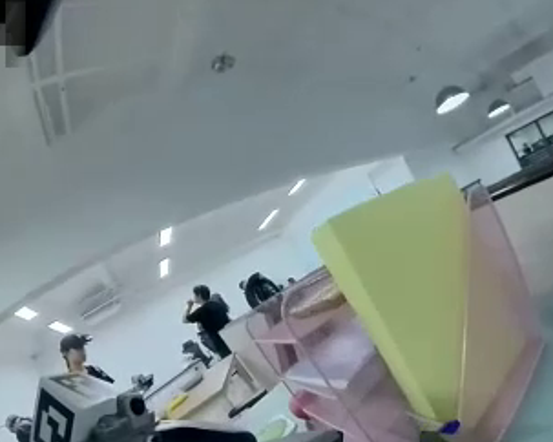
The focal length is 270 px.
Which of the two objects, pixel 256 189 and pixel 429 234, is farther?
pixel 256 189

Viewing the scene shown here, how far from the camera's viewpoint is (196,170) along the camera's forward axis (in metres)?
3.251

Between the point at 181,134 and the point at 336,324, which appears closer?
the point at 336,324

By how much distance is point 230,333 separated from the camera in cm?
242.1

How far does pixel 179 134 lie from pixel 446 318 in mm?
3450

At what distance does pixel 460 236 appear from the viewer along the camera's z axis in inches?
11.97

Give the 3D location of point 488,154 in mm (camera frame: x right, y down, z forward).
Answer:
(4835, -1934, 5469)

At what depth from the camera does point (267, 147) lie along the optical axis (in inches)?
143.60

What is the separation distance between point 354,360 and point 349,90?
473.3 centimetres

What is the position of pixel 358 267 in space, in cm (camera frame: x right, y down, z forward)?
(7.6, 4.3, 25.3)

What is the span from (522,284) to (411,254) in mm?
221

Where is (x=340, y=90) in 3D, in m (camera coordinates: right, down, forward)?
(0.869, -2.051, 4.253)

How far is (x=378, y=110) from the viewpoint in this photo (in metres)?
4.536

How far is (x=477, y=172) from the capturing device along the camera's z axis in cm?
548.4

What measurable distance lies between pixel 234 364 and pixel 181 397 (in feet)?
1.603

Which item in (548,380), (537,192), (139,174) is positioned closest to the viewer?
(548,380)

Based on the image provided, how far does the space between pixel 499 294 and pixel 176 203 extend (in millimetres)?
3114

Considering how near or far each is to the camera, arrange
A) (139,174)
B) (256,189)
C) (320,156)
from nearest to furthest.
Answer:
(139,174), (256,189), (320,156)

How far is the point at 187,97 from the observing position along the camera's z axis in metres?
3.382

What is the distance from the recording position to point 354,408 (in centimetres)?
24.8

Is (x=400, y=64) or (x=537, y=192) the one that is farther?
(x=400, y=64)

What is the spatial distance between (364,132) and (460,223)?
14.512 feet

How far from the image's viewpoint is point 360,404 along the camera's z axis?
251mm
